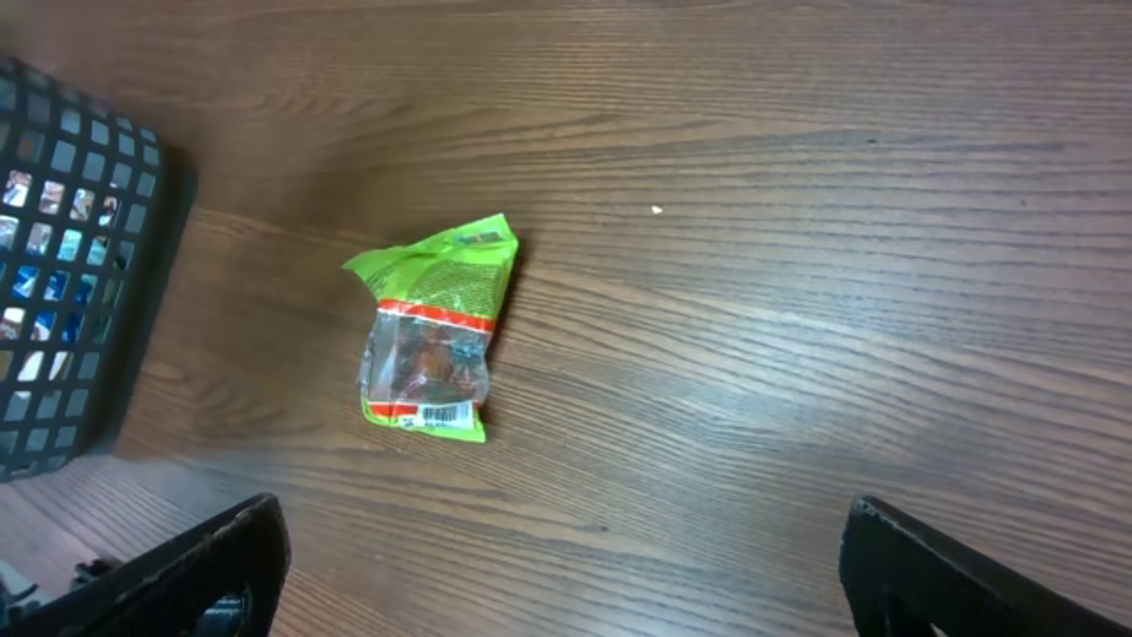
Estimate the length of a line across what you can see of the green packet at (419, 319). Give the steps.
Real span: about 14.4 cm
Opposite edges: (400, 427), (434, 236)
Apparent span = sqrt((434 - 400)^2 + (427 - 236)^2) = 194 px
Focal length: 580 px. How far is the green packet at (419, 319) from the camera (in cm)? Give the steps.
Depth = focal length * real span / apparent span = 580 * 14.4 / 194 = 43.1 cm
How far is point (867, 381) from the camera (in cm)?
33.1
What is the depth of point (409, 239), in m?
0.474
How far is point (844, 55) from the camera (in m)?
0.360
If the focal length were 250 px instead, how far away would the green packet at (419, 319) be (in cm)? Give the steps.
Depth = focal length * real span / apparent span = 250 * 14.4 / 194 = 18.6 cm
